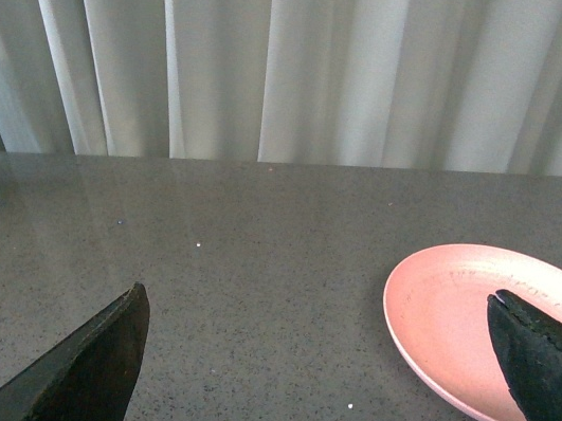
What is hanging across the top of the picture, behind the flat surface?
A pale grey curtain
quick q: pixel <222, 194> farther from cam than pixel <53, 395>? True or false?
true
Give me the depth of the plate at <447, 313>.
0.425 m
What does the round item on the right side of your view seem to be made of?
Plastic, by the look of it
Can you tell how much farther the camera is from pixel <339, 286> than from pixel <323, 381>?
0.103 m
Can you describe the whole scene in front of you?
I see a dark grey, speckled surface with a round pink plate on the right, partly cut off by the edge of the picture. Pale grey curtain-like folds hang along the back. Two black gripper fingers reach in from the lower corners, and the rest of the surface is mostly bare.
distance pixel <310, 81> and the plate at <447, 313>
0.405 m
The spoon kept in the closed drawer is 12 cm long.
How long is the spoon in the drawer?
The spoon in the drawer is 12 cm long.
